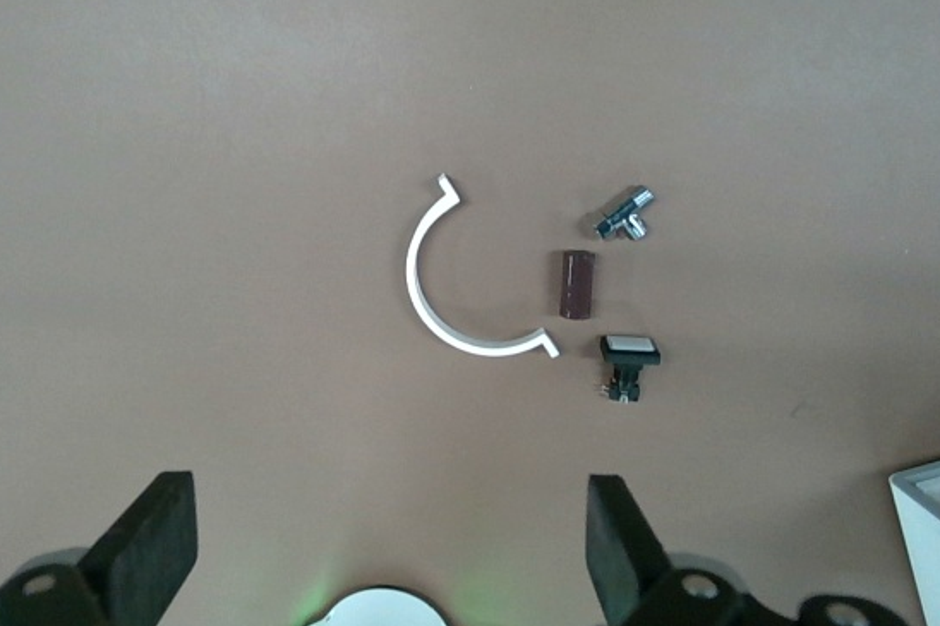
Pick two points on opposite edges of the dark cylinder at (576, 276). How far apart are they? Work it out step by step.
True size ≈ 6.2 cm
Endpoints: (575, 318), (578, 251)
Size in the image = √((578 − 575)² + (318 − 251)²) = 67 px
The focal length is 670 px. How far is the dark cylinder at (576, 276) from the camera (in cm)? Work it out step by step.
Distance from the camera = focal length × true size ÷ size in the image = 670 × 6.2 ÷ 67 = 62.0 cm
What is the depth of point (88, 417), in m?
0.699
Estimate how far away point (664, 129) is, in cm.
60.2
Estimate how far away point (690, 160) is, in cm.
60.6
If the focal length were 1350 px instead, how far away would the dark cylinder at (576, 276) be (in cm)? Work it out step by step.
Distance from the camera = focal length × true size ÷ size in the image = 1350 × 6.2 ÷ 67 = 124.9 cm
